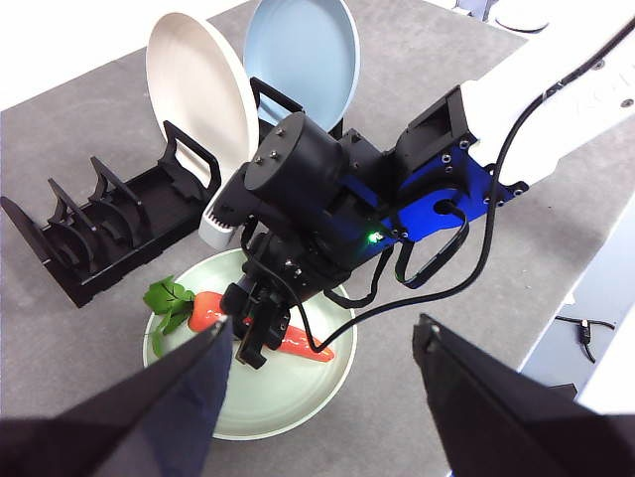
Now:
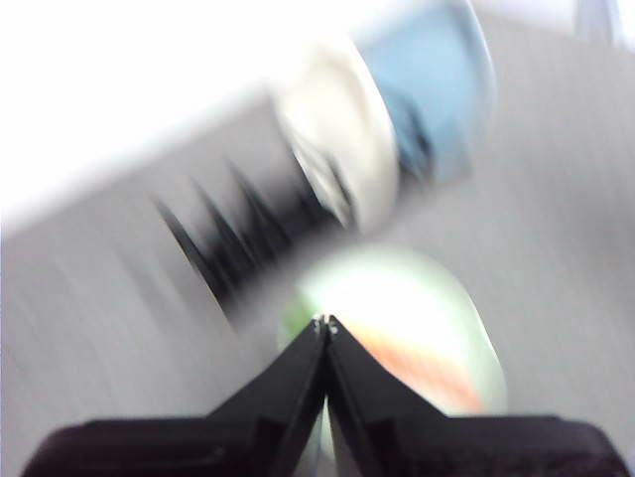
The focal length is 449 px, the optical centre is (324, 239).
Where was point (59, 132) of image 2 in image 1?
out of view
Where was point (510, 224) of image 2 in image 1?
hidden
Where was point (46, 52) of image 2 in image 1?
out of view
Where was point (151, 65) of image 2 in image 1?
out of view
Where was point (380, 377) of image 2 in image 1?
on the gripper
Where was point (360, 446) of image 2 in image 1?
on the gripper
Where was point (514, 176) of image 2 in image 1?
[381, 130]
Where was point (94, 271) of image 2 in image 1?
out of view
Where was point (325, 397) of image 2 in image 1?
on the gripper
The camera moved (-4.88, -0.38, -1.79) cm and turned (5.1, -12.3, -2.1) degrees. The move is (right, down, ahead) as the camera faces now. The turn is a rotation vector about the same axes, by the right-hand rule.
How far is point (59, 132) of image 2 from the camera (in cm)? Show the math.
Match in image 1: out of view, so can't triangulate
Depth ≈ 69.8 cm
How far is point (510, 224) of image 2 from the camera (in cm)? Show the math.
Match in image 1: hidden, so can't triangulate
Depth ≈ 60.8 cm
